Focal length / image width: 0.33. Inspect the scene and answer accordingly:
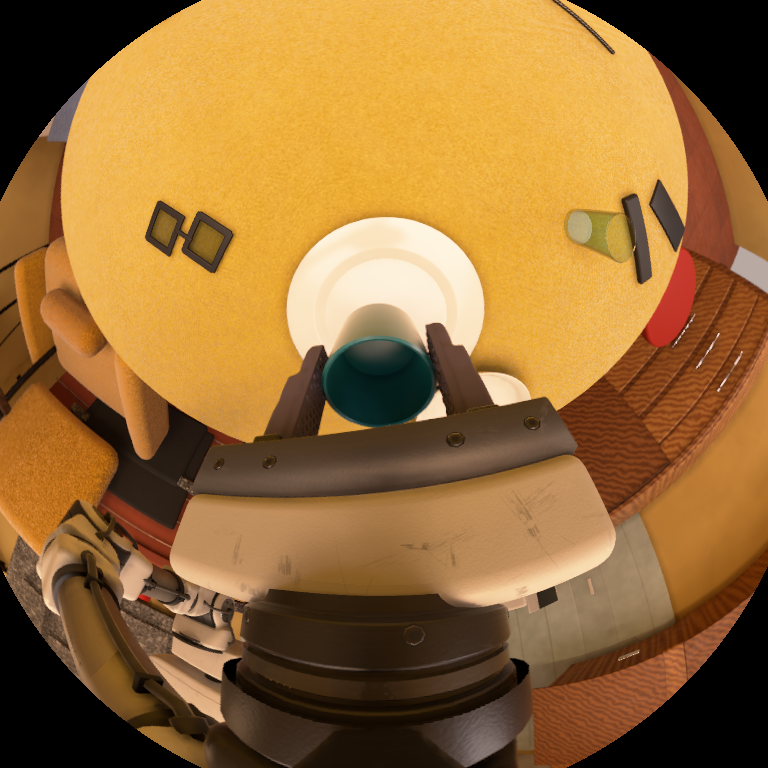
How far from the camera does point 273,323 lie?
1.152 ft

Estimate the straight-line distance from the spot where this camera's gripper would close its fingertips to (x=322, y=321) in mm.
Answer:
221

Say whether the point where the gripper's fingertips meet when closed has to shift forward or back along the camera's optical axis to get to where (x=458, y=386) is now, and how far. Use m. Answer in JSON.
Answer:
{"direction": "back", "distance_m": 0.058}

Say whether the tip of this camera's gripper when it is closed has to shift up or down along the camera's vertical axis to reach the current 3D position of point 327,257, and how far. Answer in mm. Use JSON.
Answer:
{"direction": "up", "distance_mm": 136}

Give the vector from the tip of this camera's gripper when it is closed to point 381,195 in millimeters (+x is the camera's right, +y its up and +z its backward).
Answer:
(1, 206, -100)

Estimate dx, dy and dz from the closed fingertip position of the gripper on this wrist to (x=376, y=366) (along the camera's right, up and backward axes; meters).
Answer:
(-0.001, -0.009, -0.028)

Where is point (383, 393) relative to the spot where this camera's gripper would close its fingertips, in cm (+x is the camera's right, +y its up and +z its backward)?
(0.4, -2.8, -1.8)

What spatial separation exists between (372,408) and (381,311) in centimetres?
5.9

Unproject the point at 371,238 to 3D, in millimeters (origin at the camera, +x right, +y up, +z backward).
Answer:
(-15, 176, -275)

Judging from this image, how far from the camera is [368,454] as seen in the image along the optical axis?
0.061 metres

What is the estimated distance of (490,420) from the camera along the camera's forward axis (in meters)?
0.061

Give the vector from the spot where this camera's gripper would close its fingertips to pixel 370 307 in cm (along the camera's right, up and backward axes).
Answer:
(-0.4, 2.5, 0.0)

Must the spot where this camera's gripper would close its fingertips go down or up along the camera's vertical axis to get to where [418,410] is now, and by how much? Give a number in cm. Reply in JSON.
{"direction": "down", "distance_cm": 3.6}

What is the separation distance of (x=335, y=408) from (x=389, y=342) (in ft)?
0.191

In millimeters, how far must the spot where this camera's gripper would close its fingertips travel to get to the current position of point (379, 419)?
43

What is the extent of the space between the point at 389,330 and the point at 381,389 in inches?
2.35

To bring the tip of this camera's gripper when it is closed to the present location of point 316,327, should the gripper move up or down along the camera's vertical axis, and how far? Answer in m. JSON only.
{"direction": "up", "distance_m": 0.058}

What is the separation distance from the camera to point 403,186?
0.244m

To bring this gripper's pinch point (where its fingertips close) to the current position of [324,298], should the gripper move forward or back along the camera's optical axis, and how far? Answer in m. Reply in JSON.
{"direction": "forward", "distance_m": 0.174}

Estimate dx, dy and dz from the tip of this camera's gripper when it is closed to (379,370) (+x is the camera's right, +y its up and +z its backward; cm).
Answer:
(0.1, -1.2, -3.0)
